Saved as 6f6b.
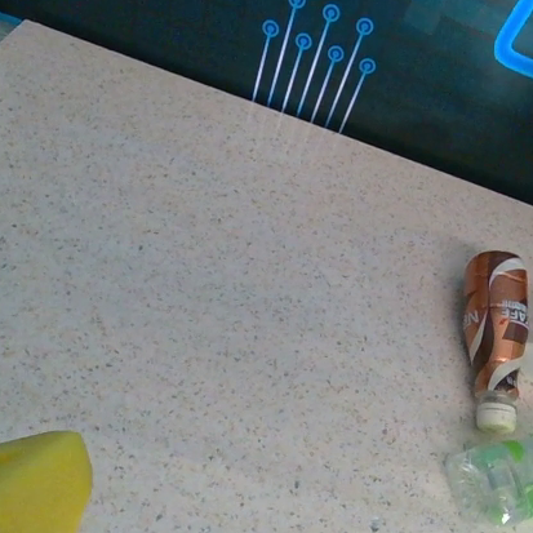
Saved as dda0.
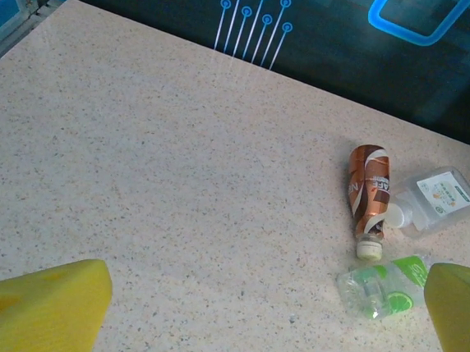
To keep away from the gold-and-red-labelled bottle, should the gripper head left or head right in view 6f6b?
Left.
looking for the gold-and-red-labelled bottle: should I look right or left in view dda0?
Right.
